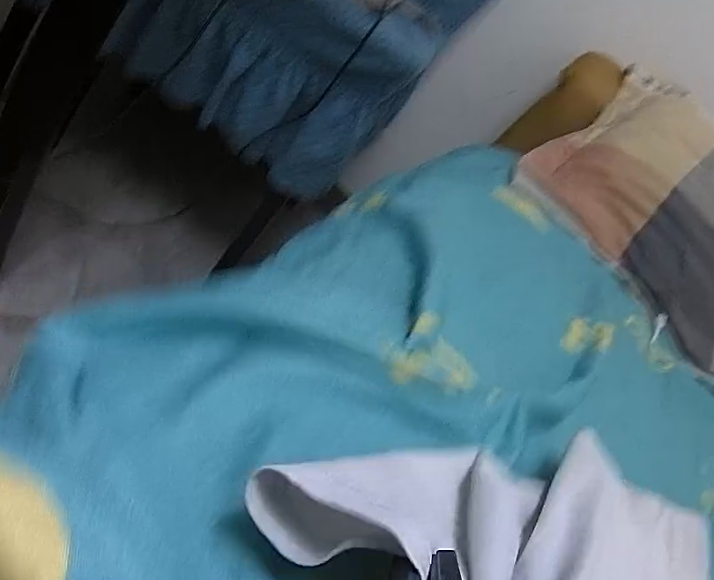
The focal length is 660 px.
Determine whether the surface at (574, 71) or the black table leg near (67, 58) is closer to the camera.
It looks like the black table leg near (67, 58) is nearer.
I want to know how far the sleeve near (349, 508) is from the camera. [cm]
Estimated at 17.7 cm.
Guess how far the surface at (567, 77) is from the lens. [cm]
About 90.8 cm.
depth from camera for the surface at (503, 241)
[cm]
50.7 cm or so.
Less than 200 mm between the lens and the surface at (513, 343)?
No
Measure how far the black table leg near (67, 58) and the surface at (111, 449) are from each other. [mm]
Straight line: 441 mm.
